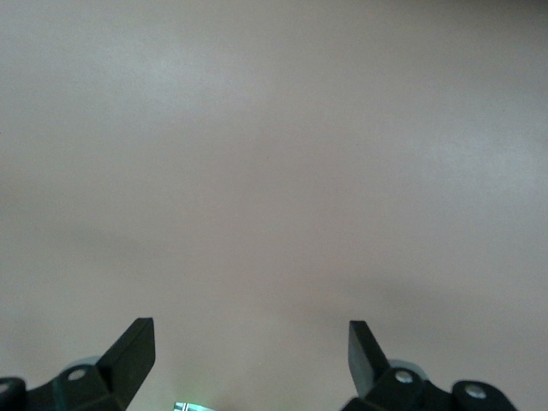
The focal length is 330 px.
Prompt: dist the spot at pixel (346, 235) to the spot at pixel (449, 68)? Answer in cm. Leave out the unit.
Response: 32.4

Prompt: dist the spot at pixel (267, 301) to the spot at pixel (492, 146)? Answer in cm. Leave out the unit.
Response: 47.0

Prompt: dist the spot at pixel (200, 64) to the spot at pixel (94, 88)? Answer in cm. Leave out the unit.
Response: 18.9

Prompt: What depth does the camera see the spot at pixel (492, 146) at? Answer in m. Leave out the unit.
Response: 0.550

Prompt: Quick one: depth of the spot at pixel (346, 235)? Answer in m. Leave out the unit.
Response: 0.580

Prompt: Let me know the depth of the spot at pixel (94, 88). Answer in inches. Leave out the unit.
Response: 22.1

